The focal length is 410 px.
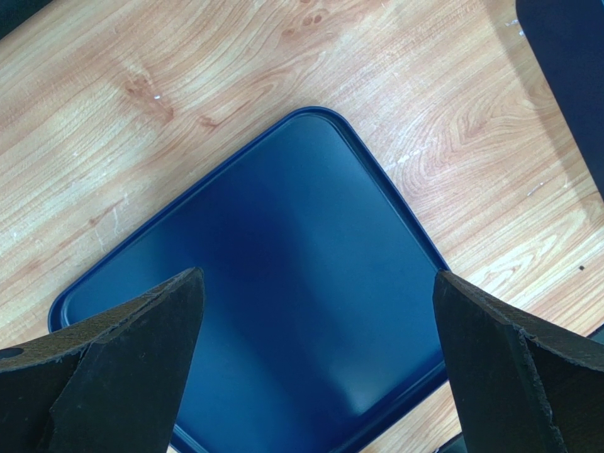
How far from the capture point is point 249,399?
9.59 inches

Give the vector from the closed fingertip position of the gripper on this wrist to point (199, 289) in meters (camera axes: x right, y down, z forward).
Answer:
(-0.042, 0.002, -0.002)

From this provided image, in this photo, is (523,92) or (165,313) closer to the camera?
(165,313)

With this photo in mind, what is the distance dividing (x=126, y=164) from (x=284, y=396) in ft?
0.522

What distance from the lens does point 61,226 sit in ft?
0.680

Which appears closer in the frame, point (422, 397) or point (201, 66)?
point (201, 66)

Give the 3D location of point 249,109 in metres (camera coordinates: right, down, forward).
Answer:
(-0.027, -0.060, 0.210)

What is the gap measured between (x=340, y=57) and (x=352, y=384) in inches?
7.49

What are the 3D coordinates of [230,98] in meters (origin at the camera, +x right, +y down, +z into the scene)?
(-0.036, -0.064, 0.207)

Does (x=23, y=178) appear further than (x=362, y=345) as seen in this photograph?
No

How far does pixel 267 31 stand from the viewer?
0.667 feet

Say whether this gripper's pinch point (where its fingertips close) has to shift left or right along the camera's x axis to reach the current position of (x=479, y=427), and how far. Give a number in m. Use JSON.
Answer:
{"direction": "right", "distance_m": 0.041}

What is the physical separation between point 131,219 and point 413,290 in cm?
16.3

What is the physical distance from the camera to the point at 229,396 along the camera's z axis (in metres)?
0.241

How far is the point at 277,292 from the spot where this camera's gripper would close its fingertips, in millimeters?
87

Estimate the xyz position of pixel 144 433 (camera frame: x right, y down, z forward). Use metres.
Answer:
(-0.038, 0.051, 0.100)

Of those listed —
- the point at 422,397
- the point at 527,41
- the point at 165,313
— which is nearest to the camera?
the point at 165,313

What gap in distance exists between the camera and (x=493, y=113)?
230mm

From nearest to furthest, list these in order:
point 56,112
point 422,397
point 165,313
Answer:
point 165,313 < point 56,112 < point 422,397

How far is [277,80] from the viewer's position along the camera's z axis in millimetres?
209

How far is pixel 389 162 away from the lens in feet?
0.743

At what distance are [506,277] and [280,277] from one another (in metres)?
0.145

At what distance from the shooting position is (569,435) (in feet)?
0.216

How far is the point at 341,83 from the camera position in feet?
0.702

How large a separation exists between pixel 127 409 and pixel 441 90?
21.0 centimetres

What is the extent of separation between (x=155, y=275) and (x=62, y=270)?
0.147ft

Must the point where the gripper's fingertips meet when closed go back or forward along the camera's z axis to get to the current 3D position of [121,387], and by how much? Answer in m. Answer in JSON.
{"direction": "back", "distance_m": 0.060}
